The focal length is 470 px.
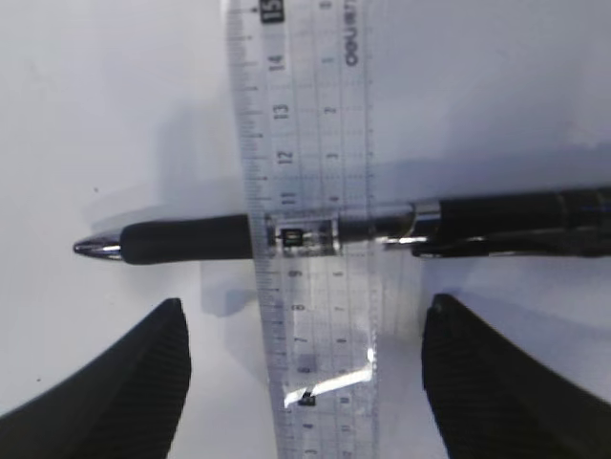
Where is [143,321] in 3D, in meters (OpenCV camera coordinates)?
(-0.036, 0.024, 0.103)

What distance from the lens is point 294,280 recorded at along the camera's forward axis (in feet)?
0.39

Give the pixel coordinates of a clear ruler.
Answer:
[306,239]

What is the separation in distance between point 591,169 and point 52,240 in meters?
0.14

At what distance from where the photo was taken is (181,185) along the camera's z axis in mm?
125

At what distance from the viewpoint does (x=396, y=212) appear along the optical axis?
112 mm

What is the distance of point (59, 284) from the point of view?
142 mm

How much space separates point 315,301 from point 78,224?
7.2 centimetres

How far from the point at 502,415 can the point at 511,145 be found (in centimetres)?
5.9

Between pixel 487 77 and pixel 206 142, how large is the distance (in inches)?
2.70

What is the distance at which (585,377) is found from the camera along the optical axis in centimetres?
12.1

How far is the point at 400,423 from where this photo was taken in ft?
0.45

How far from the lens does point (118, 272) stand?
137 millimetres

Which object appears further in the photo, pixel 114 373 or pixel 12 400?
pixel 12 400

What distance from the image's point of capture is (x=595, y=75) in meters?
0.10

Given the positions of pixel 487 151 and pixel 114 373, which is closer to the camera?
pixel 114 373

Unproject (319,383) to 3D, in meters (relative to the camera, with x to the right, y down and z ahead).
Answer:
(0.003, 0.048, 0.132)

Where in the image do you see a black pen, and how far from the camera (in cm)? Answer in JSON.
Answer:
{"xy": [190, 239], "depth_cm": 11.9}

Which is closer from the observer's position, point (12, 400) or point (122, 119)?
point (122, 119)
